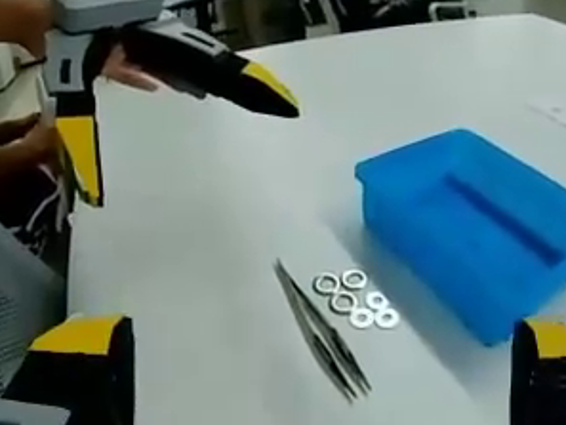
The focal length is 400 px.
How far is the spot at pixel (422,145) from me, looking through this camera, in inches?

~12 in.

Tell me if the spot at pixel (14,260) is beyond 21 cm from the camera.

Yes.

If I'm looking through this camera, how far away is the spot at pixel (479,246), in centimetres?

~28 cm.

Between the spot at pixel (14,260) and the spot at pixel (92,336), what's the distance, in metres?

~0.22 m.

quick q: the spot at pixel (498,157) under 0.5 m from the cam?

Yes.

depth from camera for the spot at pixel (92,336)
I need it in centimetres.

~10 cm.

